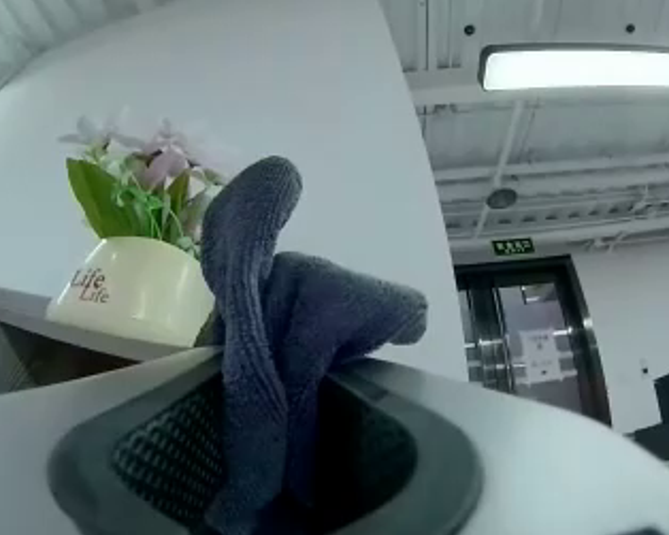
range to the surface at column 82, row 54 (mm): 874
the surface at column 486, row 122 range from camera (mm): 1747
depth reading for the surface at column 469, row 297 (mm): 2910
